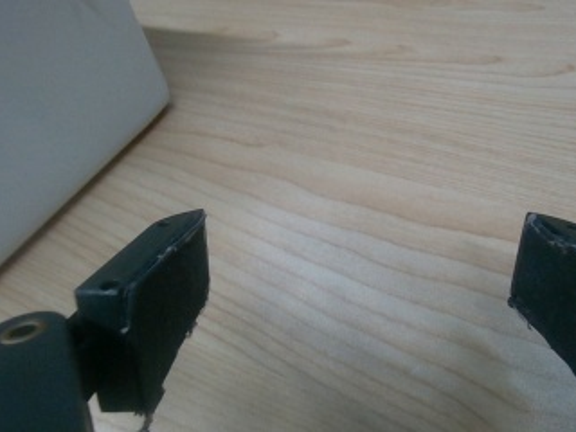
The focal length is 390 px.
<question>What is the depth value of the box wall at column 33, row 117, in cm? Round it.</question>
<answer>The box wall at column 33, row 117 lies at roughly 16 centimetres from the camera.</answer>
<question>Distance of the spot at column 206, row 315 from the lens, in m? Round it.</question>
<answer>Seen from the camera, the spot at column 206, row 315 lies at a depth of 0.14 metres.</answer>
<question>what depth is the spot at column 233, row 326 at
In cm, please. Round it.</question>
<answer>The spot at column 233, row 326 is at a depth of 13 centimetres.</answer>
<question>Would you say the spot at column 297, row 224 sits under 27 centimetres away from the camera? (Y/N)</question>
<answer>Y</answer>
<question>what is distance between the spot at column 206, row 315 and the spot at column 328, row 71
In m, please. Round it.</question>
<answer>The spot at column 328, row 71 lies at a distance from the spot at column 206, row 315 of about 0.15 metres.</answer>
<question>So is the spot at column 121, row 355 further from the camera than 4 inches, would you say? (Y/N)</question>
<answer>N</answer>
